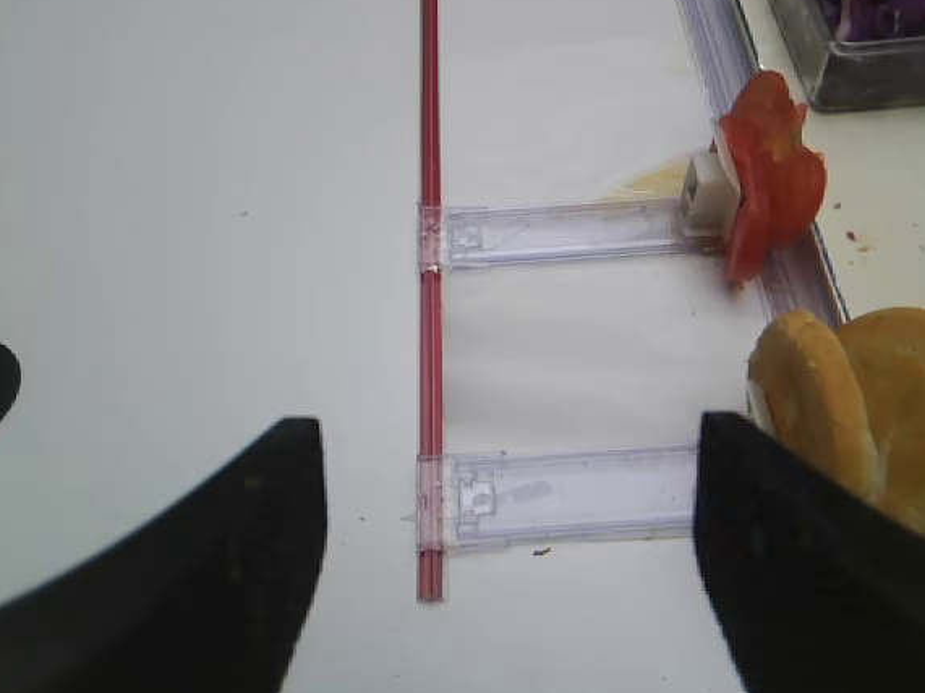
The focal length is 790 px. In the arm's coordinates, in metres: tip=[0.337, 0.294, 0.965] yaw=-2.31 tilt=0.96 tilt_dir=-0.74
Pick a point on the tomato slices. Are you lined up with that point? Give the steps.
Tomato slices: pixel (768, 180)
Where the gripper would land if lowered straight down: (504, 675)
Offset right in the picture ≈ 0.121 m
Offset up in the picture ≈ 0.194 m
Picture right, in the arm's axes = (cos(yaw), sin(yaw)) = (cos(-2.31), sin(-2.31)) = (-0.674, -0.739)
Picture up, in the arm's axes = (-sin(yaw), cos(yaw)) = (0.739, -0.674)
Move = offset right · picture right + offset up · picture up = 0.121 · (-0.674, -0.739) + 0.194 · (0.739, -0.674) = (0.062, -0.220) m
Target = tip + move = (0.337, 0.294) + (0.062, -0.220) = (0.399, 0.074) m
Length of the move = √(0.062² + (-0.220)²) = 0.229 m
Lined up (within 0.02 m)? 0.229 ≥ 0.02, so no
